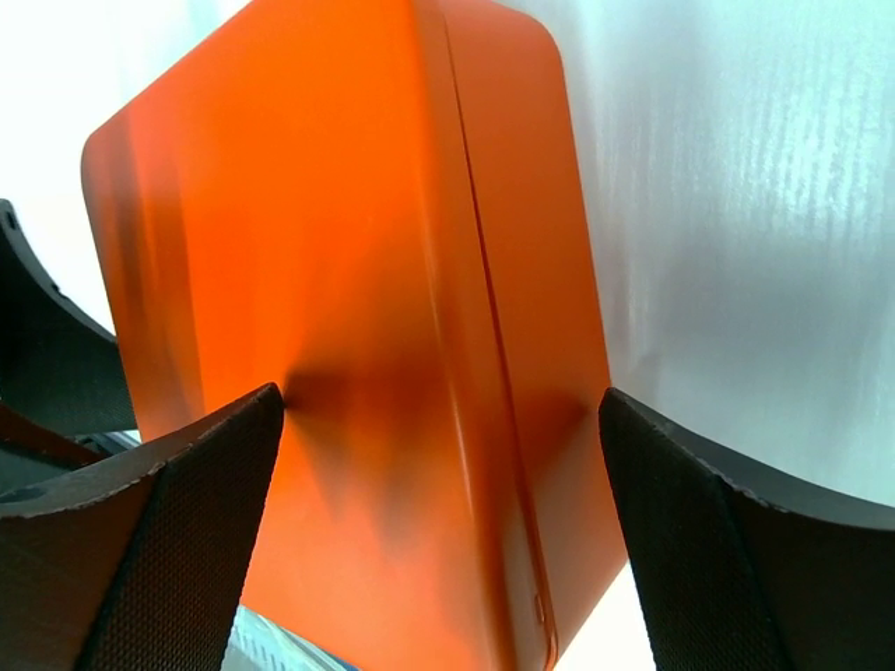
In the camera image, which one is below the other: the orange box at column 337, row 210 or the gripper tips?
the gripper tips
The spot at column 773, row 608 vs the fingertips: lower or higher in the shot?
lower
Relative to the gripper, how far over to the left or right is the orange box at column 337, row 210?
22 mm left
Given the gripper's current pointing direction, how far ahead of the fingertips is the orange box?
18 mm
